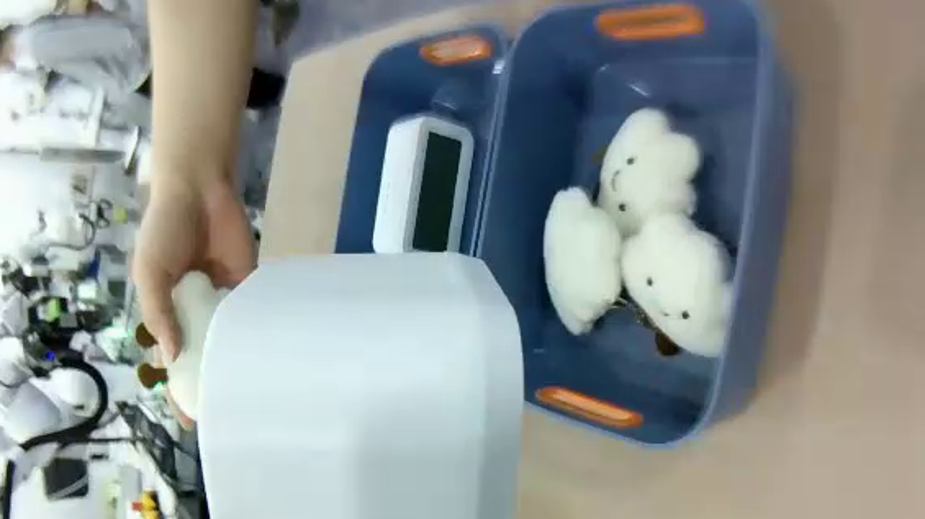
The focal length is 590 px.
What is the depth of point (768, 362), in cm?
34.9
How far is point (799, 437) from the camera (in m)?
0.329
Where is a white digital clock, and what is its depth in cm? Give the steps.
Location: (421, 205)
Opposite edges: (382, 181), (466, 193)
Apparent span = √((466 − 382)² + (193 − 181)²) = 85 px
True span ≈ 7.9 cm
Distance = focal length × true span ÷ apparent span = 590 × 7.9 ÷ 85 = 54.8 cm
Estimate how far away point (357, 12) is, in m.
2.271
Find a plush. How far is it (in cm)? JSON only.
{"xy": [650, 164], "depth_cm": 36.2}
